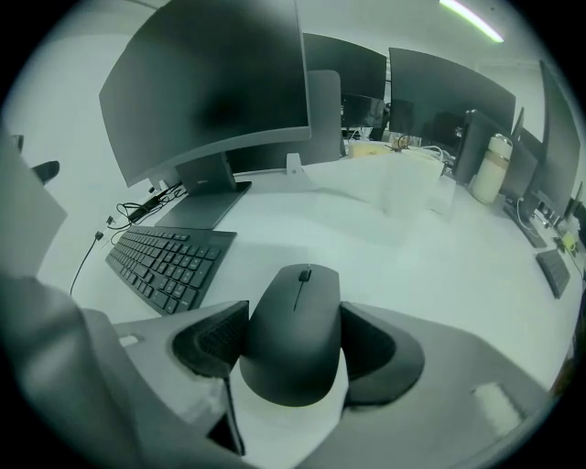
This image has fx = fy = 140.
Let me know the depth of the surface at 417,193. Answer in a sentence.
Along the camera's viewing axis, the surface at 417,193 is 19.1 centimetres out.

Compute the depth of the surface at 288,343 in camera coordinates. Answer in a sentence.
Judging by eye, the surface at 288,343 is 7.4 centimetres from the camera.

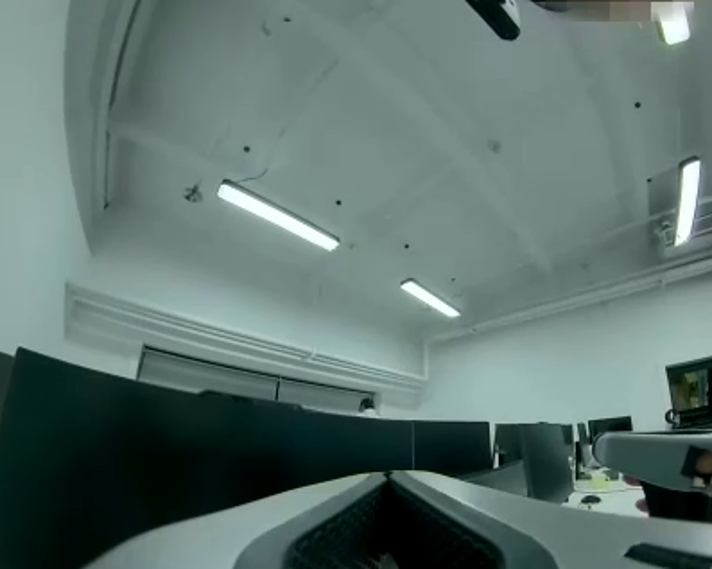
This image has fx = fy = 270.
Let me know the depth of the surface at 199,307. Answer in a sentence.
Along the camera's viewing axis, the surface at 199,307 is 290.6 centimetres out.

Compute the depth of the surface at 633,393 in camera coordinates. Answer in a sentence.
Judging by eye, the surface at 633,393 is 215.3 centimetres from the camera.

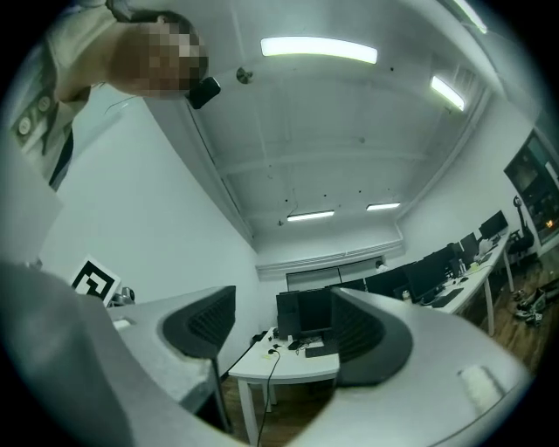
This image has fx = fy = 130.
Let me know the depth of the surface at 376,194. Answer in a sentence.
Along the camera's viewing axis, the surface at 376,194 is 342.7 centimetres out.

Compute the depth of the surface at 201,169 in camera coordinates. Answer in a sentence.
Judging by eye, the surface at 201,169 is 199.5 centimetres from the camera.

